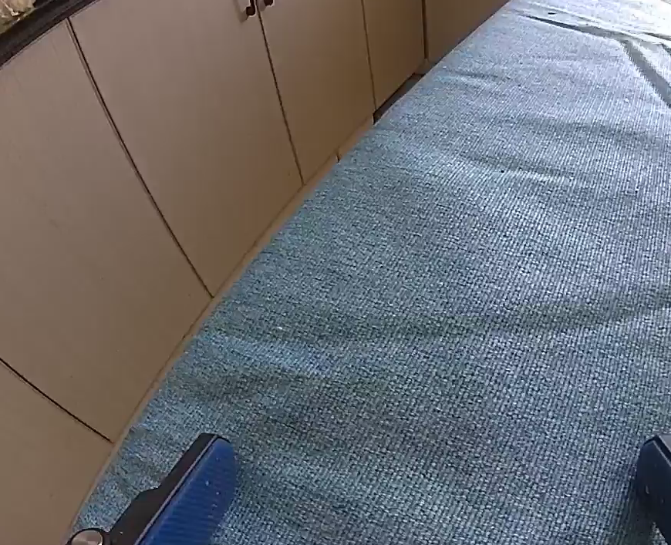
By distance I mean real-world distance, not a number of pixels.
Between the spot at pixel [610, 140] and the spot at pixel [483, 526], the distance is 0.16 meters.
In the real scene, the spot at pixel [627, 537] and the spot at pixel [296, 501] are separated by 0.08 meters, point to point.
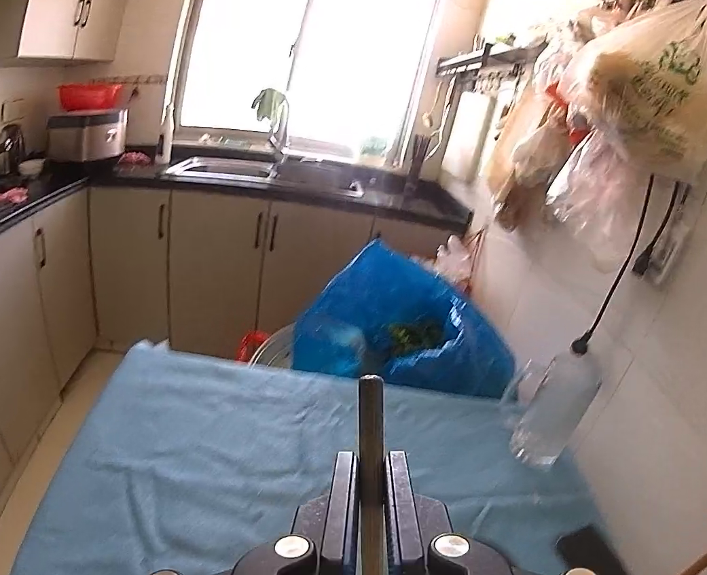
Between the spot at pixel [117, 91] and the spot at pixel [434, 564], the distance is 2.10 meters.
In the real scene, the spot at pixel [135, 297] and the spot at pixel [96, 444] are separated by 1.29 meters, point to point.
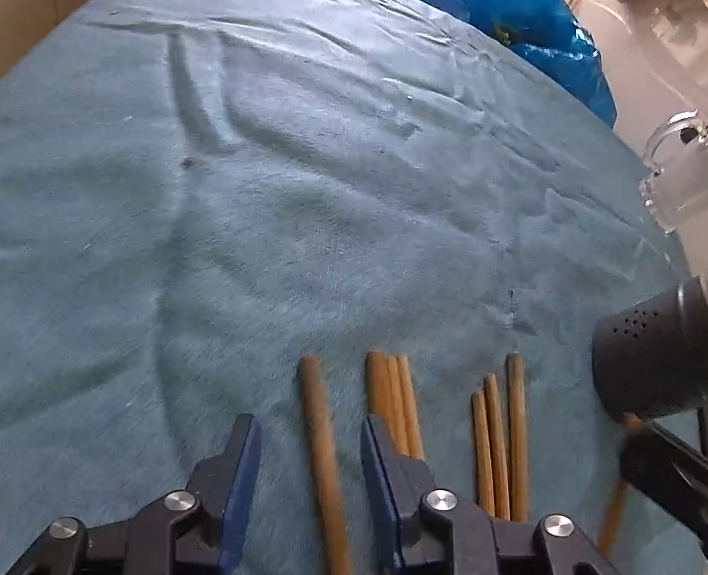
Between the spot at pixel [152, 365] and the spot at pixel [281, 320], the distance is 0.05 meters.
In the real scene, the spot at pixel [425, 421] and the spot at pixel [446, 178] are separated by 0.14 meters, point to point.
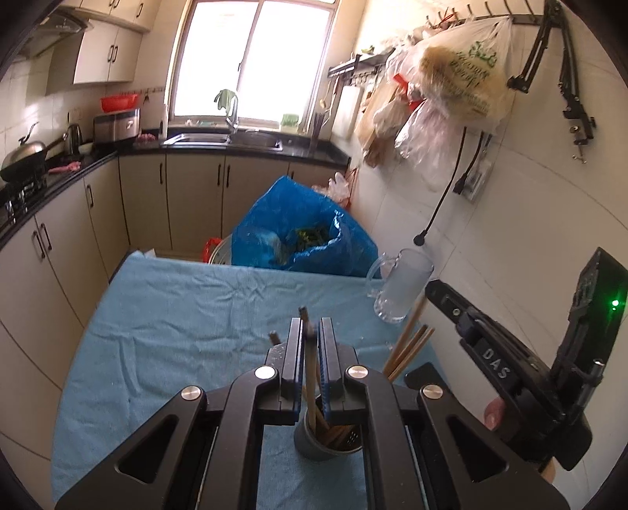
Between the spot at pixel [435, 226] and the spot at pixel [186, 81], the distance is 2.01 meters.
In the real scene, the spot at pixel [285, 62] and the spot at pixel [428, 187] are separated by 1.63 meters, point to point.
